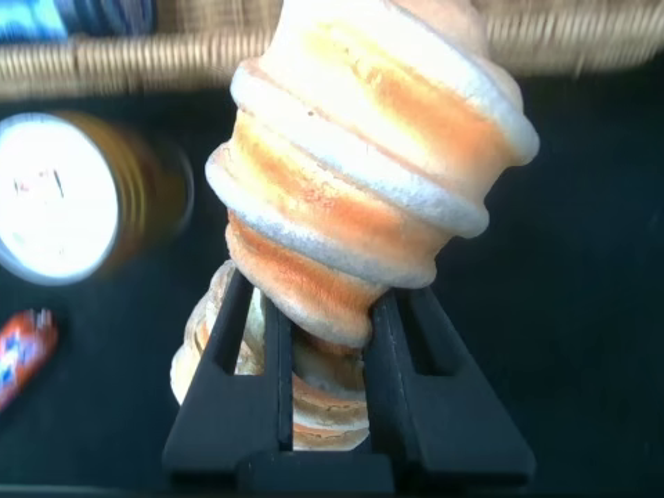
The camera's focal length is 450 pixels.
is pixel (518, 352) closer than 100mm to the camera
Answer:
No
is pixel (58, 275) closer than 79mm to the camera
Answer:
No
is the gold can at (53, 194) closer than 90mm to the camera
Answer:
No
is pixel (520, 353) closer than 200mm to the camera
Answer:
No
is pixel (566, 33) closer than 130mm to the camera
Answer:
No
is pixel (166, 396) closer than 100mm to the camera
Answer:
No
